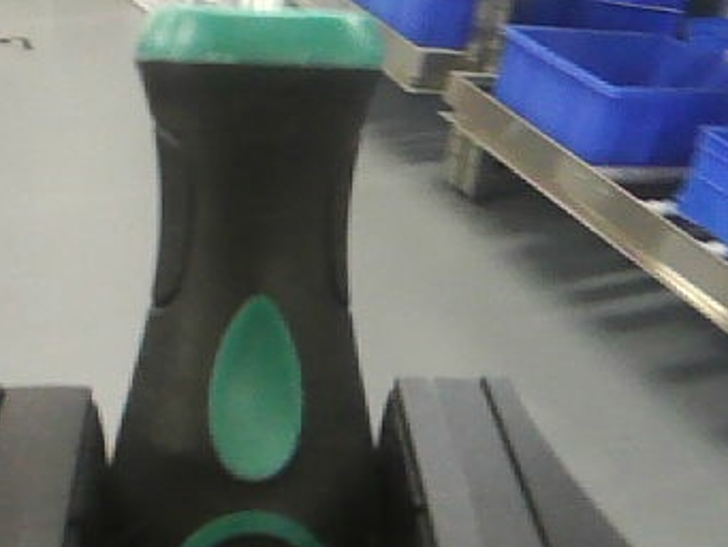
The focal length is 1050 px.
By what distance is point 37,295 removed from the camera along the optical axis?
201.7 centimetres

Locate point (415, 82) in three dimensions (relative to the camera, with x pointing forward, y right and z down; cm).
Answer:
(239.4, 11.7, -43.3)

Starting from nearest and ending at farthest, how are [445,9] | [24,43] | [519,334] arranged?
[519,334]
[445,9]
[24,43]

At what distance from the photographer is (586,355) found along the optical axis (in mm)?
2125

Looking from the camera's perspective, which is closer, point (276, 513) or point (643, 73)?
point (276, 513)

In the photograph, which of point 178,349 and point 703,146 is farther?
point 703,146

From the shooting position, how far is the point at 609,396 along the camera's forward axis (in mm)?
2029

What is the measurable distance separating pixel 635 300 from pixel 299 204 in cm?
228.2

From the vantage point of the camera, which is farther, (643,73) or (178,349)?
(643,73)

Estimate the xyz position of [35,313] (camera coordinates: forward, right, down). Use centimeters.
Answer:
(197.7, -62.7, 7.8)

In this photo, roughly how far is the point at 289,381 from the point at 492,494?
21 mm

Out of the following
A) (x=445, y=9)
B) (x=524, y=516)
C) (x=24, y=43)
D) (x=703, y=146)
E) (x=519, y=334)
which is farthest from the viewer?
(x=24, y=43)

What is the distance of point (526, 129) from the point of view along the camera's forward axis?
2111 millimetres

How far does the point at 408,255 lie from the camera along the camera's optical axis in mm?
2347

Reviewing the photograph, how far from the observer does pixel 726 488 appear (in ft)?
6.131

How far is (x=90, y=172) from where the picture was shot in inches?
96.77

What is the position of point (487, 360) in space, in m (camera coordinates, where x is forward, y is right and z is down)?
(2.062, 0.232, 0.162)

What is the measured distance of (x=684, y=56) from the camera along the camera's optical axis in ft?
7.742

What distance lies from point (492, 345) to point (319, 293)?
2022mm

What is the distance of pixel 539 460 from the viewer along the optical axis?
0.101 m

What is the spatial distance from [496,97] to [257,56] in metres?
2.162

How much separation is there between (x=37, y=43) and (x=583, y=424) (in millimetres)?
2002

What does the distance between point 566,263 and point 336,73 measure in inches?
92.15
